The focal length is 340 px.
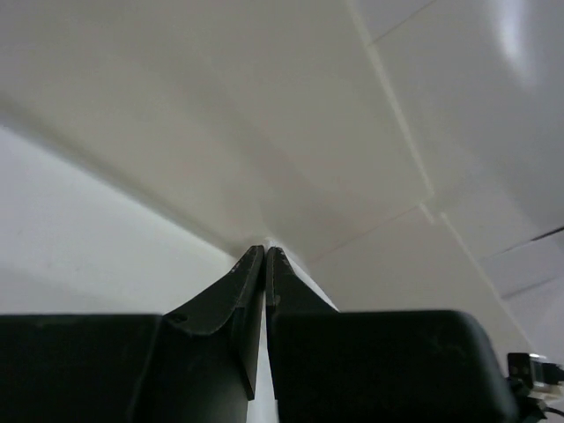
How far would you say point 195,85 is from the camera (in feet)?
1.86

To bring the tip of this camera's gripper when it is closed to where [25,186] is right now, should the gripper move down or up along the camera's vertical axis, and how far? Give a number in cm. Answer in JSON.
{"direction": "up", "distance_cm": 6.0}

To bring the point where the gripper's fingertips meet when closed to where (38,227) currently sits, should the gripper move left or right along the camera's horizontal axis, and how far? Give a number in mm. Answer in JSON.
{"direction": "left", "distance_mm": 328}

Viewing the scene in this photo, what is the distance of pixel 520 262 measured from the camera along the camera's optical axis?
139.6 cm

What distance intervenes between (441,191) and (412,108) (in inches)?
13.33

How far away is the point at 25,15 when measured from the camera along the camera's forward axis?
45.1 cm

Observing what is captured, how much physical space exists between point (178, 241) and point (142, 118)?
0.873ft

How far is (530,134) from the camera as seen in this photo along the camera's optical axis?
0.84 m

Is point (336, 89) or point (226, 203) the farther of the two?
point (226, 203)

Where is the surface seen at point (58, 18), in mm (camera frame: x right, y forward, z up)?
(-293, 459, 268)

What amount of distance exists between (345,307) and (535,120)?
670 millimetres

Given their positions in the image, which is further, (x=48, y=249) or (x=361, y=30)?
(x=361, y=30)

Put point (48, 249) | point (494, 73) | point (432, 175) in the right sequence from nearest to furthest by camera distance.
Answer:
1. point (48, 249)
2. point (494, 73)
3. point (432, 175)

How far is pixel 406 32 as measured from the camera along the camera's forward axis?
0.58 meters

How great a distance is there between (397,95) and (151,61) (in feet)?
1.49

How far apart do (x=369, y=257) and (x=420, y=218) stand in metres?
0.18

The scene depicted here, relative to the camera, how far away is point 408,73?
639mm

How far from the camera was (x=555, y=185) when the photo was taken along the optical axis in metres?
1.03

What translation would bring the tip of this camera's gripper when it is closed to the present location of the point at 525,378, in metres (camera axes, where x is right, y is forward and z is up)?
(0.295, 0.246, -0.172)

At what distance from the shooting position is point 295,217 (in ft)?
2.98

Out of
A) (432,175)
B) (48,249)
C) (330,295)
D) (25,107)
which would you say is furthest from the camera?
(330,295)

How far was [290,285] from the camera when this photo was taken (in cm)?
9.8

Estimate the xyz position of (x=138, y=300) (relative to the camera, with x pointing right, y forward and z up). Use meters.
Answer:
(-0.227, 0.568, -0.140)

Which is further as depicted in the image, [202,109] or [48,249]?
[202,109]

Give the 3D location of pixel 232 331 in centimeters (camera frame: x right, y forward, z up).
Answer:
(-0.8, 6.3, -2.1)

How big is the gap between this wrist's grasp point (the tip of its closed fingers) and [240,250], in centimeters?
81.8

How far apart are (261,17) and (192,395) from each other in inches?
21.79
